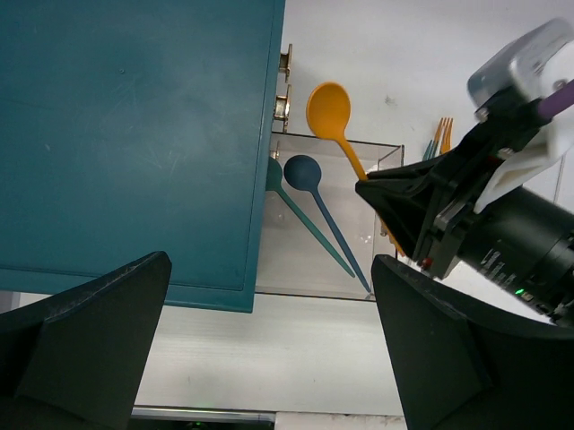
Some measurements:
A crop window is centered on the blue spoon at (304, 170). To re-center it on the teal boxy chest at (134, 134), which way should it slide, left or right?
left

If a box is put right beside the teal boxy chest at (134, 134) on its left-hand side in the picture, is it horizontally closer to the blue spoon at (304, 170) than the teal boxy chest at (134, 134) is?
no

